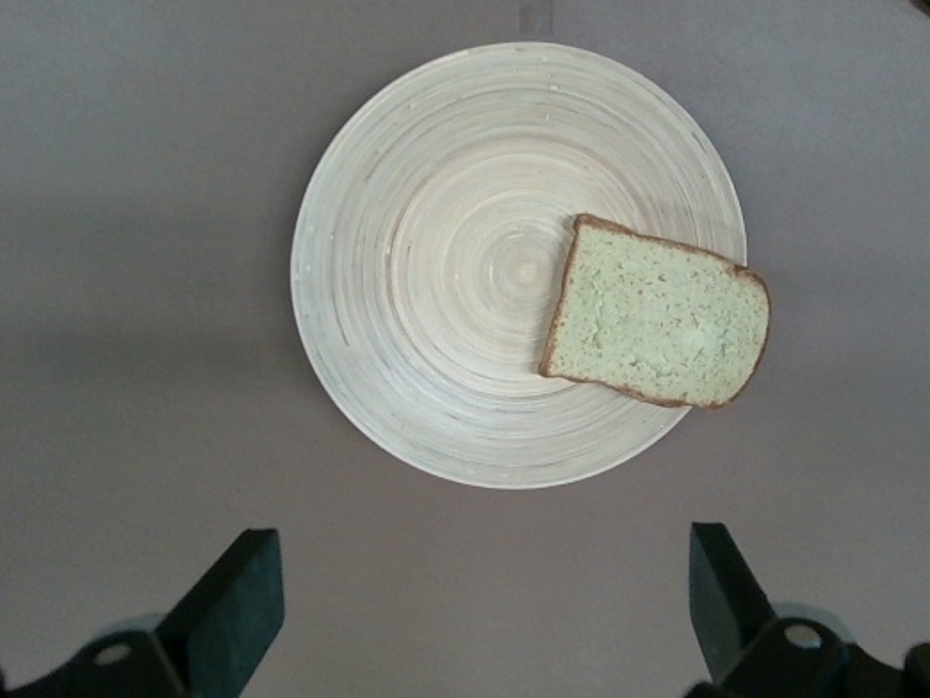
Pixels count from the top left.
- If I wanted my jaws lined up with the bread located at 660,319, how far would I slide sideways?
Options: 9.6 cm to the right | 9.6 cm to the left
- 9.6 cm to the right
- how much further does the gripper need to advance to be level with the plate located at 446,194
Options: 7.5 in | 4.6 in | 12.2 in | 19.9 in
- 12.2 in
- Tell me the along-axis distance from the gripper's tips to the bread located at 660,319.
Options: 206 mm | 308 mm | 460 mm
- 308 mm
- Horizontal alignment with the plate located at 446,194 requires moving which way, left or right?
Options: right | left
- left
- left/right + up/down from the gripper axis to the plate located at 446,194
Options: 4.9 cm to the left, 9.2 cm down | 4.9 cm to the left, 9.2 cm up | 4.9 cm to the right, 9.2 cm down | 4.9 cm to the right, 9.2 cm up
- 4.9 cm to the left, 9.2 cm up
